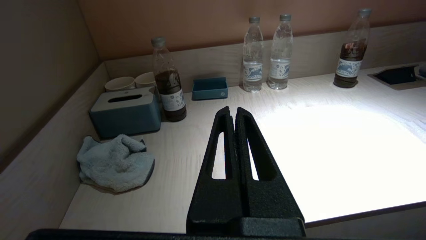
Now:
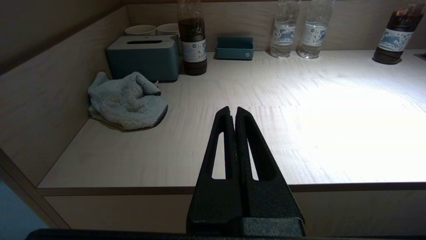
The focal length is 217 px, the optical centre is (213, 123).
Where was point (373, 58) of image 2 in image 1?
[334, 83]
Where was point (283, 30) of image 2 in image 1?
[252, 69]
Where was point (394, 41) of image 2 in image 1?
[348, 69]
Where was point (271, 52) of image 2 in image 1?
[244, 87]
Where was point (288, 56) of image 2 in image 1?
[260, 89]
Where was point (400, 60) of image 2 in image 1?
[356, 82]
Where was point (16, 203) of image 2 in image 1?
out of view
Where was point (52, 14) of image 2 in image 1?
[37, 97]
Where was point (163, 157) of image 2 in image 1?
[156, 216]
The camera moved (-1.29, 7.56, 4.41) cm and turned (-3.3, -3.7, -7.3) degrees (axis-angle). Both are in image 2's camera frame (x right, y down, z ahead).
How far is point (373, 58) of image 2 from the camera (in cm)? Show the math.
Same point in image 1: (334, 83)
Lens distortion: small
Corrected for the turn = (334, 83) rotated by (3.3, 3.7, 7.3) degrees = (360, 86)
Shift in y = 86 − 58 = 28 px
Pixels from centre = 86 − 123 = -37 px
Depth = (focal length × move down − pixels from centre × move ahead) ÷ shift = (217 × 7.56 − (-37) × 4.41) ÷ 28 = (1640.52 − (-163.17)) ÷ 28 = 1803.69 ÷ 28 = 64.4 cm
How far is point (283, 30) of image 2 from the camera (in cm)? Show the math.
Same point in image 1: (252, 69)
Lens distortion: small
Corrected for the turn = (252, 69) rotated by (3.3, 3.7, 7.3) degrees = (275, 61)
Shift in y = 61 − 30 = 31 px
Pixels from centre = 61 − 123 = -62 px
Depth = (focal length × move down − pixels from centre × move ahead) ÷ shift = (217 × 7.56 − (-62) × 4.41) ÷ 31 = (1640.52 − (-273.42)) ÷ 31 = 1913.94 ÷ 31 = 61.7 cm
